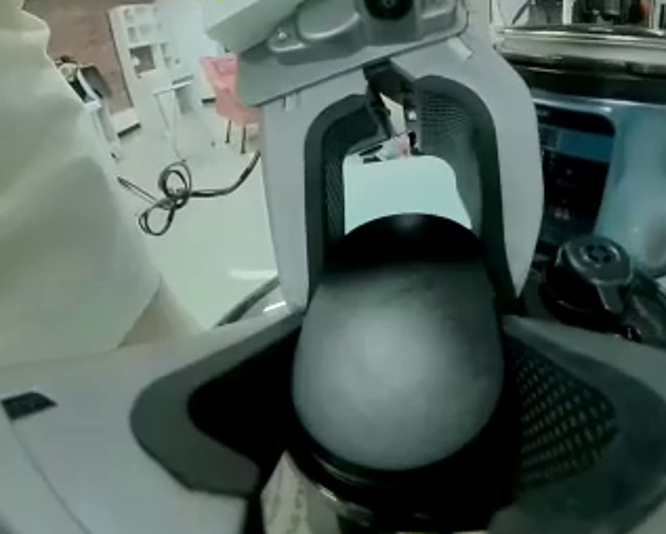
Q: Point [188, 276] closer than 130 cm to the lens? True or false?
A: false
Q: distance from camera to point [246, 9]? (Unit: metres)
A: 0.093
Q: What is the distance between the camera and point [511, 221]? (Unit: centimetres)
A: 10.1
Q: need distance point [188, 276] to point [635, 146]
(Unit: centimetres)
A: 189.9
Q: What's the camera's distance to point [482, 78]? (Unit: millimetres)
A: 97
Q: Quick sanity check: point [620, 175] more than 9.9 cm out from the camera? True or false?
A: true
